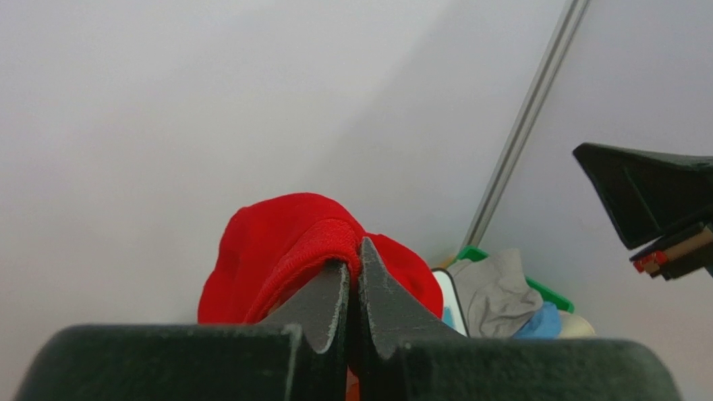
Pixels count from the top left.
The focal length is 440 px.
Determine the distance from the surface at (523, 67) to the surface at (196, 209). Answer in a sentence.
The vector from the surface at (523, 67) to the surface at (196, 209) has a length of 62.4 centimetres.
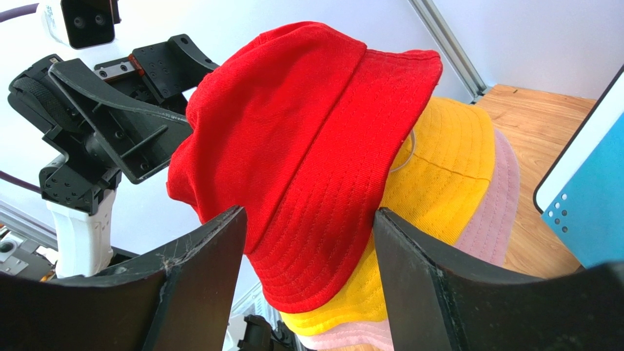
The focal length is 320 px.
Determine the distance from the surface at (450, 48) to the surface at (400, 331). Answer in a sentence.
The vector from the surface at (450, 48) to the surface at (400, 331) has a length of 83.3 centimetres.
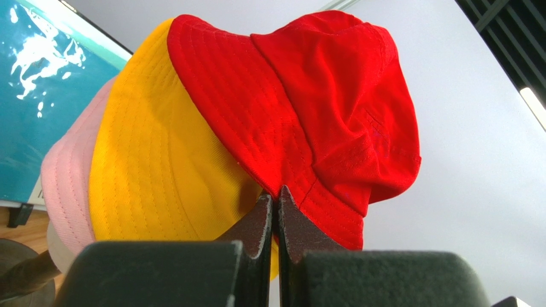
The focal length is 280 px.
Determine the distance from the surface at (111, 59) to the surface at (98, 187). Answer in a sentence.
The vector from the surface at (111, 59) to the surface at (98, 187) has a length of 41.7 centimetres.
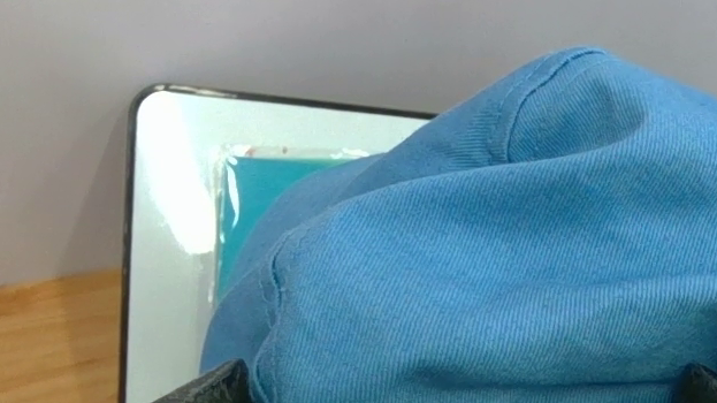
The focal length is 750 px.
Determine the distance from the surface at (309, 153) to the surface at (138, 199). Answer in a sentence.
The vector from the surface at (309, 153) to the surface at (138, 199) has a length of 12.5 centimetres.
